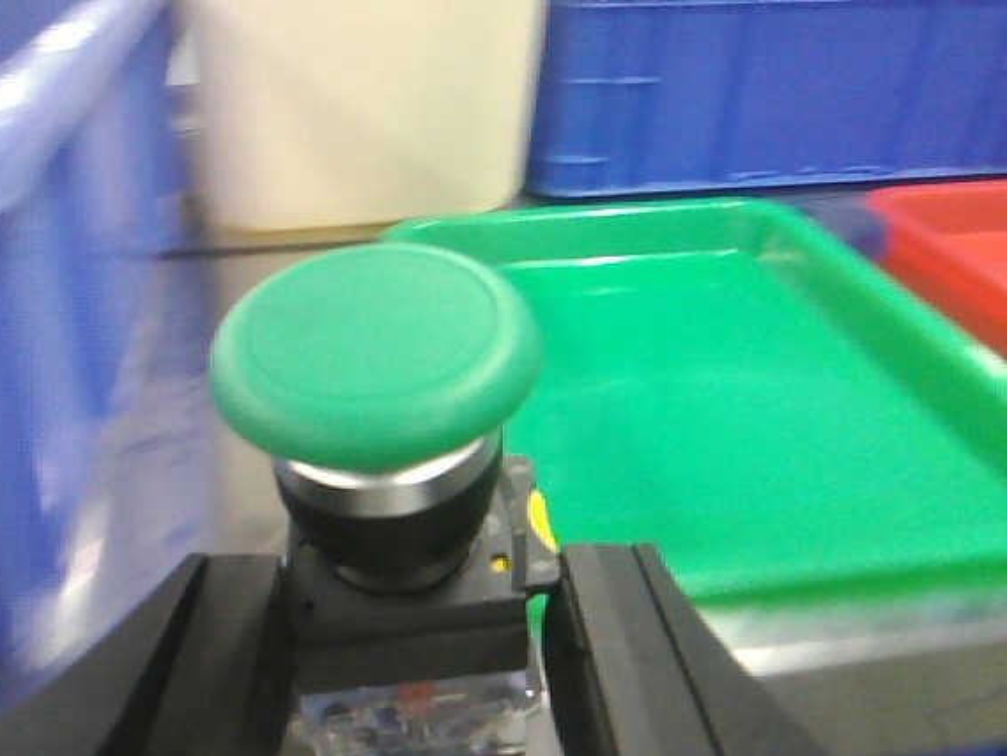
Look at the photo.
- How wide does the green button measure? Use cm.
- 3.6cm.
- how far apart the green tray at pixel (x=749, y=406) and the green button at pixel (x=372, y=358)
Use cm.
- 35.6cm.
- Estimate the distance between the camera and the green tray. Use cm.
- 41.0cm.
